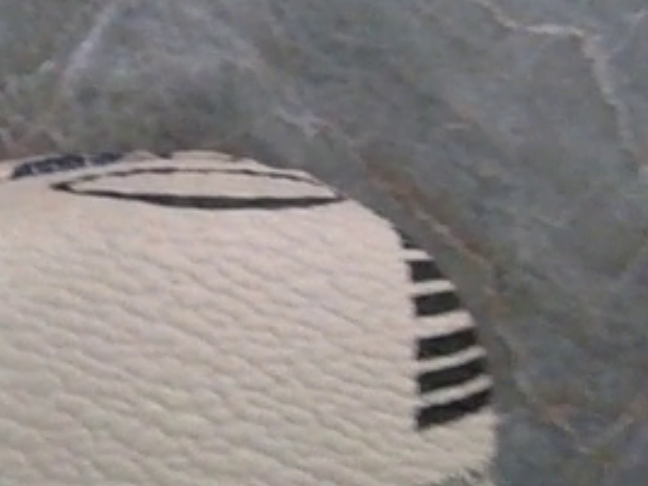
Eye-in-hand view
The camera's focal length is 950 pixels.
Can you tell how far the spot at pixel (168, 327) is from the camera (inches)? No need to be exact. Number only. 3
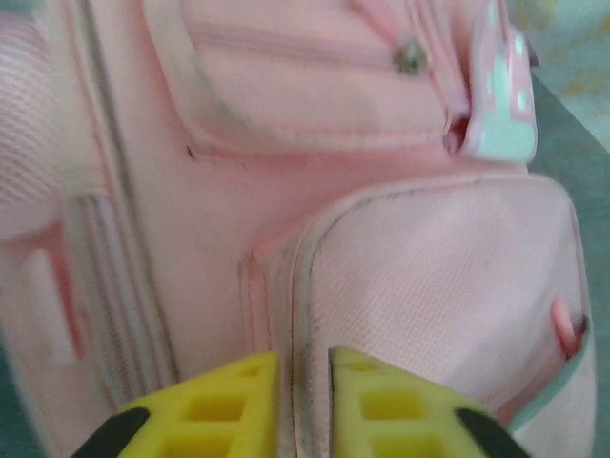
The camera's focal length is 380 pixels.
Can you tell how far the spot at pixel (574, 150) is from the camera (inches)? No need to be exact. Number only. 20
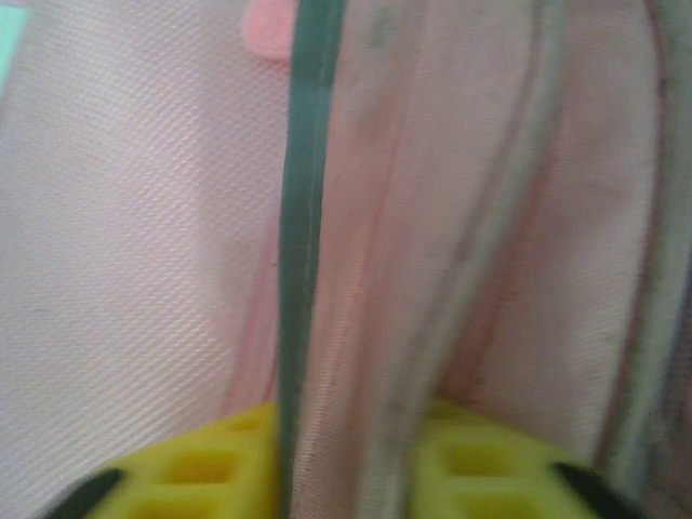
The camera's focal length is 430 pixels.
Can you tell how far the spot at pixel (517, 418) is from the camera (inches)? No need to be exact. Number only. 3
